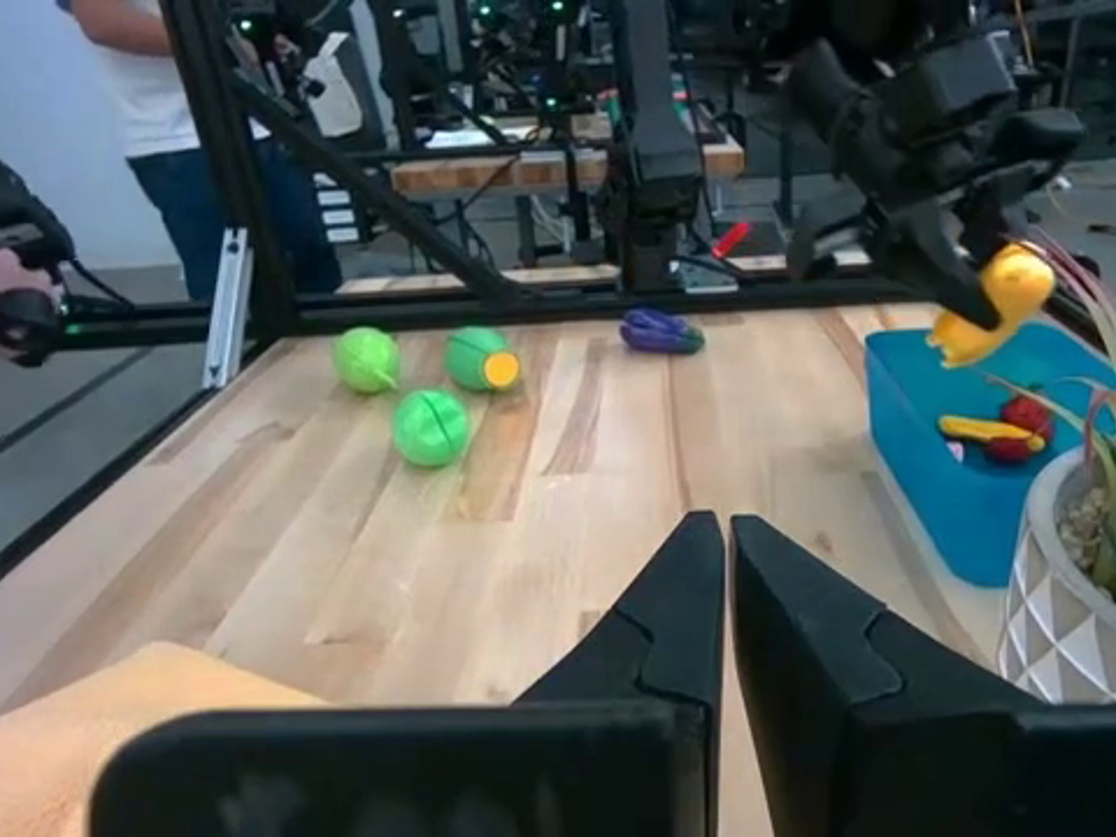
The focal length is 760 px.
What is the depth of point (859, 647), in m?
0.07
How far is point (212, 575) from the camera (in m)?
0.40
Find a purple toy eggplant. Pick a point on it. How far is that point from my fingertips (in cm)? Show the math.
Where the fingertips would meet: at (743, 543), depth ≈ 10.9 cm
Purple toy eggplant: at (656, 333), depth ≈ 65.3 cm
Forward = object depth - fingertip depth = 65.3 - 10.9 = 54.4 cm
Right of the fingertips ≈ -2.2 cm
Down from the fingertips ≈ -8.8 cm
Total distance = sqrt(forward^2 + right^2 + down^2) = sqrt(54.4^2 + (-2.2)^2 + (-8.8)^2) = 55.2 cm
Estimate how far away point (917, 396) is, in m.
0.49
